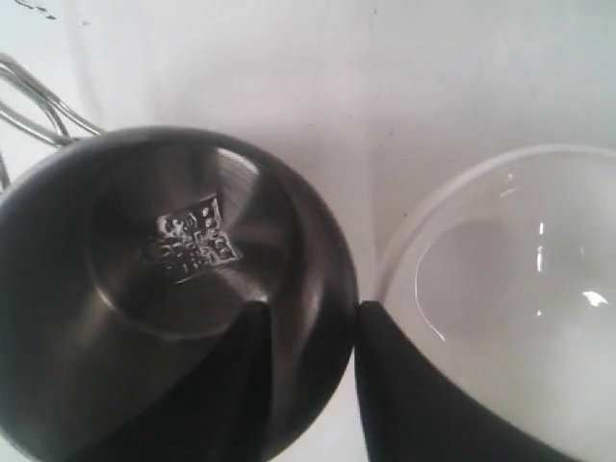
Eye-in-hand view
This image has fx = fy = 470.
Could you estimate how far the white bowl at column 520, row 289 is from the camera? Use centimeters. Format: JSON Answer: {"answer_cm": 20.1}
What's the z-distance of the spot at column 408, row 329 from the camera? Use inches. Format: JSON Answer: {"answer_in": 7.6}
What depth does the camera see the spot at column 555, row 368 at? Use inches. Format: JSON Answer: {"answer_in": 8.1}
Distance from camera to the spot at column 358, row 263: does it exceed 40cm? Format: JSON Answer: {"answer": false}
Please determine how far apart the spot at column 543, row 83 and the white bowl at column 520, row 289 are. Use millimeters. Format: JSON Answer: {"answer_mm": 85}
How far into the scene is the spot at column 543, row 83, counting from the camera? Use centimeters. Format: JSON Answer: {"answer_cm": 19.3}
